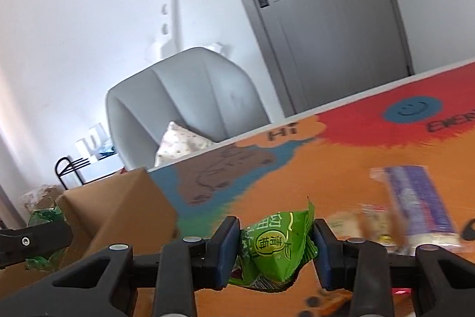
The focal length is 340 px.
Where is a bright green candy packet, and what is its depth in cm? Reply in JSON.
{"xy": [275, 248], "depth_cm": 12.1}
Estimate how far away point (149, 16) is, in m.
1.843
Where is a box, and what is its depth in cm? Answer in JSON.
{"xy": [119, 208], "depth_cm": 29.4}
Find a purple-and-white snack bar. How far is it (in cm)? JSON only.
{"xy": [417, 202], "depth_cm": 26.7}
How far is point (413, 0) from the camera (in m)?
1.580
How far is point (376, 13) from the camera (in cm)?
187.3
